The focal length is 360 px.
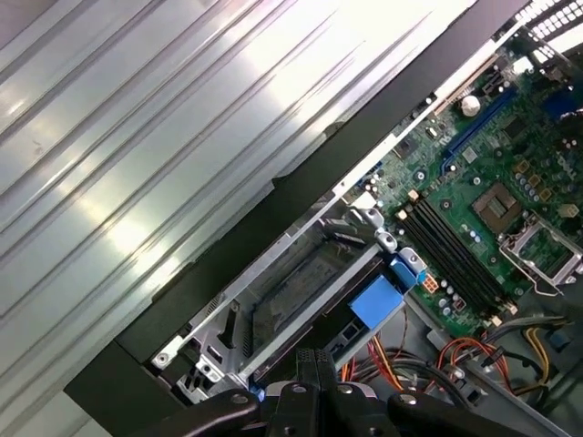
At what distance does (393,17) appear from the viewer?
0.358 meters

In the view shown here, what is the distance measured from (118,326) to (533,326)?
0.401 metres

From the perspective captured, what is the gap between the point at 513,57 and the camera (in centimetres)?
35.3

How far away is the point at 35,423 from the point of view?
1.105 feet

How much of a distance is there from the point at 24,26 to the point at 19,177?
137 millimetres

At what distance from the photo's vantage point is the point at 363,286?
0.205 metres

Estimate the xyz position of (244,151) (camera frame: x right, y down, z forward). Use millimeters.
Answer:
(-45, -70, 349)

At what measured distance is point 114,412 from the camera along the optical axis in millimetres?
174

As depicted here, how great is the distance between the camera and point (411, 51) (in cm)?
36.1

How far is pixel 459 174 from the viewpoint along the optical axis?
35.2cm

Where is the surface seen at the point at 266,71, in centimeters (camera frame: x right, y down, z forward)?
(-2.4, -14.7, 34.8)

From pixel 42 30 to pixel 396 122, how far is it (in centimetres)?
33.7

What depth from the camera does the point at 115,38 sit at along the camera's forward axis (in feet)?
1.087

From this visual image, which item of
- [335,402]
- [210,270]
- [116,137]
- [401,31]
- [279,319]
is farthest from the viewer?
[401,31]

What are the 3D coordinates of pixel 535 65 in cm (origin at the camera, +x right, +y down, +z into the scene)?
(24.2, -15.8, 35.4)

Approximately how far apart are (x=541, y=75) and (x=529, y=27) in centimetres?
4.8

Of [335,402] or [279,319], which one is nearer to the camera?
[335,402]

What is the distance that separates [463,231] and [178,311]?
0.289 metres

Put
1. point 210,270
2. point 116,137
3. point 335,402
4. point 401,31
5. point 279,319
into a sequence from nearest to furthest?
point 335,402
point 210,270
point 279,319
point 116,137
point 401,31

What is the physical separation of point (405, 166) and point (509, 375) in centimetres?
25.0

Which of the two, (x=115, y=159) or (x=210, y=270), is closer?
(x=210, y=270)

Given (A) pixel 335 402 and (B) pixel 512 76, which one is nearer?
(A) pixel 335 402

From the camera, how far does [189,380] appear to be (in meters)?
0.187
